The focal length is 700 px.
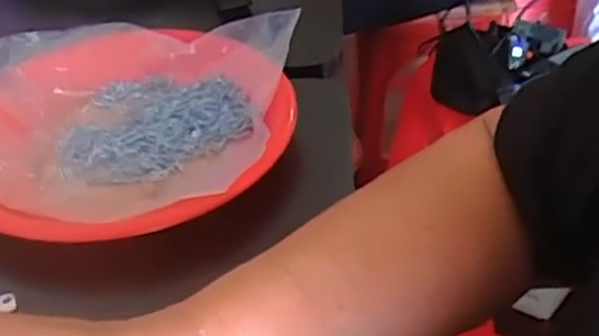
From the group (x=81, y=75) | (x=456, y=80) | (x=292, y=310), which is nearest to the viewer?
(x=292, y=310)

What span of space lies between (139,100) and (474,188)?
268mm

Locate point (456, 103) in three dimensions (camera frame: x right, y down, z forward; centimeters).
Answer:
(20.8, -8.5, 94.5)

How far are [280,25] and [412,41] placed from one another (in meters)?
0.838

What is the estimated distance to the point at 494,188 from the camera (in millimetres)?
336

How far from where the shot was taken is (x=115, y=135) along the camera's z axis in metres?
0.463

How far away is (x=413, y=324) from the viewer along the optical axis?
298 millimetres

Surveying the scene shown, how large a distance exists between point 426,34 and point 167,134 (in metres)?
0.941

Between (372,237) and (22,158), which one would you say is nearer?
(372,237)

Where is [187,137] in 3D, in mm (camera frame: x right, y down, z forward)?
(-75, -20, 463)

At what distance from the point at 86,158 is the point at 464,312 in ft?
0.871

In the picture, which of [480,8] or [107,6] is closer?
[107,6]

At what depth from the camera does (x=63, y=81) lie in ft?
1.675

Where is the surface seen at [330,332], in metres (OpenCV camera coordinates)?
(0.012, 0.065, 0.275)

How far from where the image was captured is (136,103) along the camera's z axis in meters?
0.498

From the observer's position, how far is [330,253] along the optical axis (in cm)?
28.8

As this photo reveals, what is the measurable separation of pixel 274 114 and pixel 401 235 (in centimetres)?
17.9

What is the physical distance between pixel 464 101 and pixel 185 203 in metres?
0.622

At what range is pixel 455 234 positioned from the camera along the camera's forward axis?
31.5 cm

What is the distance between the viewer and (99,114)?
0.501 m

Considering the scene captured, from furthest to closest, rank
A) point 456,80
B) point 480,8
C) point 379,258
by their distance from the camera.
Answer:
1. point 480,8
2. point 456,80
3. point 379,258

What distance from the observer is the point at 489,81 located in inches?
35.97

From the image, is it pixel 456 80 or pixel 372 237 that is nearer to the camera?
pixel 372 237
